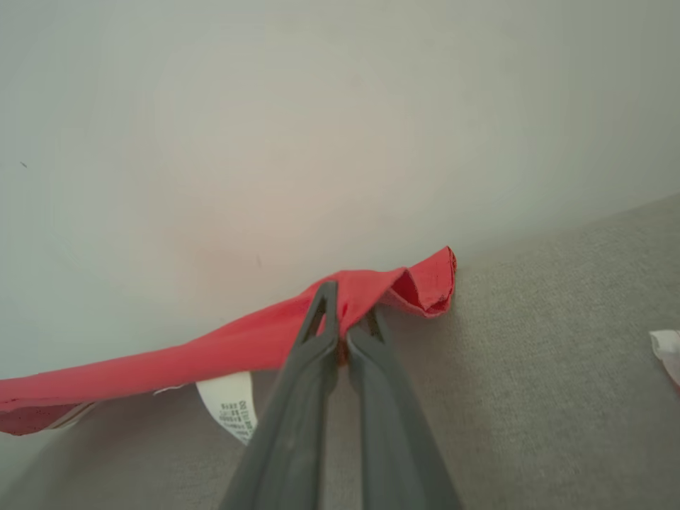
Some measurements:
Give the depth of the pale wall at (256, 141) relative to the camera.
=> Seen from the camera, the pale wall at (256, 141) lies at a depth of 39.4 cm.
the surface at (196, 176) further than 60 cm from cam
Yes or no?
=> No.
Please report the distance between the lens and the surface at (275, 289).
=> Measured from the camera, the surface at (275, 289) is 49.6 cm away.
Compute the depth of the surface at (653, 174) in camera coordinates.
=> The estimated depth of the surface at (653, 174) from the camera is 36.3 cm.
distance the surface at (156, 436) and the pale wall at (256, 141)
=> The vector from the surface at (156, 436) to the pale wall at (256, 141) has a length of 30.1 cm.
